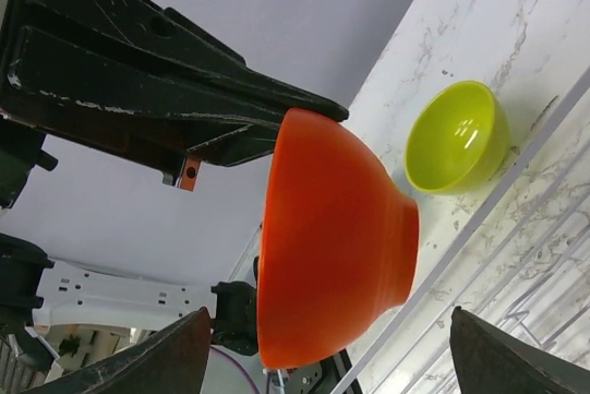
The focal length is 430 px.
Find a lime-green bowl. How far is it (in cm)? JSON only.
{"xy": [459, 136], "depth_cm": 44.6}
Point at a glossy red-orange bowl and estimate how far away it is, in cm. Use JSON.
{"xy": [340, 229], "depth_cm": 14.4}
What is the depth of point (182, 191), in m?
0.791
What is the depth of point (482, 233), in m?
0.418
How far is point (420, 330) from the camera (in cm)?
45.5
